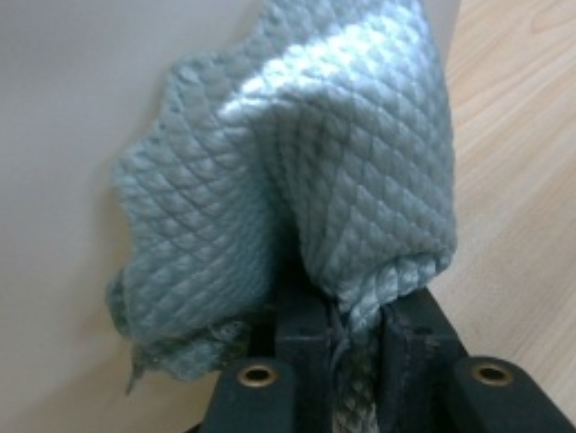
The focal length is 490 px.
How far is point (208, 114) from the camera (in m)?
0.075
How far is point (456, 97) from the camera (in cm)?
23.9
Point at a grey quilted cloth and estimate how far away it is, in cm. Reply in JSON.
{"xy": [286, 168], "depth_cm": 8.2}
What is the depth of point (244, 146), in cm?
7.8
